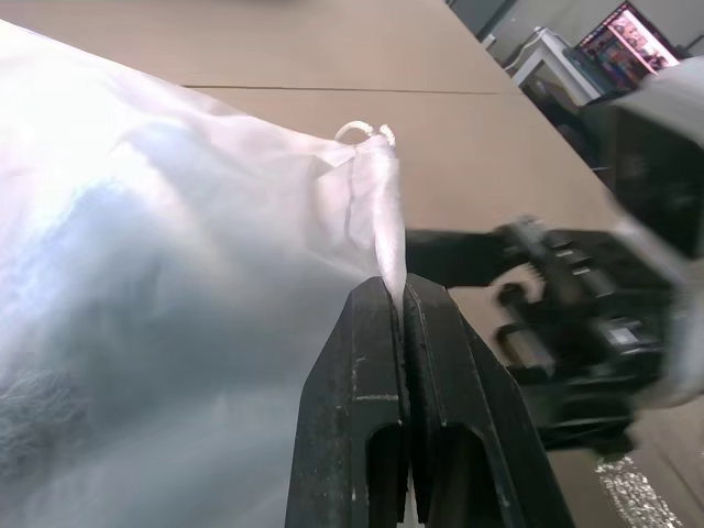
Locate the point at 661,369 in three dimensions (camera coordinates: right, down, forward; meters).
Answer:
(0.091, 0.031, 0.127)

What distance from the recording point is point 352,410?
6.0cm

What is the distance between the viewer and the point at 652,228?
132 mm

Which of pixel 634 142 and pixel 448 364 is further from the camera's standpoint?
pixel 634 142

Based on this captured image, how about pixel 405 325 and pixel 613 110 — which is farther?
pixel 613 110

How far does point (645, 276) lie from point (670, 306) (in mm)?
11

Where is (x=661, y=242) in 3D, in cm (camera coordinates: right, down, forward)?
(9.4, -0.7, 13.1)

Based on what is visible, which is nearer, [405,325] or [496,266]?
[405,325]

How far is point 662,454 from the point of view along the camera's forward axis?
27.0cm

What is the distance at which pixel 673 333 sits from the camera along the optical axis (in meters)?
0.124

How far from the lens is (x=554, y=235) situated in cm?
15.0

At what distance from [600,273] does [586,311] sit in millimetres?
13

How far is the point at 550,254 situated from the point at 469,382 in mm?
97

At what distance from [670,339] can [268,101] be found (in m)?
0.221

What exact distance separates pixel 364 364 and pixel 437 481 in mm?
19

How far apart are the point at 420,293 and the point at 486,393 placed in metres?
0.024

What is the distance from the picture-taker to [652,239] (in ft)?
0.437

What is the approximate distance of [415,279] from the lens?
8.7 centimetres

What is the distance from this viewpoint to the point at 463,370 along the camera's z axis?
0.065 meters

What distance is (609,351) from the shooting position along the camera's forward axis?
123 millimetres

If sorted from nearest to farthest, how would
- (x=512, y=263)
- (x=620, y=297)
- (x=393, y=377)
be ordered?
(x=393, y=377) → (x=620, y=297) → (x=512, y=263)

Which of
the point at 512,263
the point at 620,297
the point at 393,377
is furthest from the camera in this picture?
the point at 512,263

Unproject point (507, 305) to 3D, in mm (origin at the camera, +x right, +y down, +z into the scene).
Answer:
(60, 16, 169)
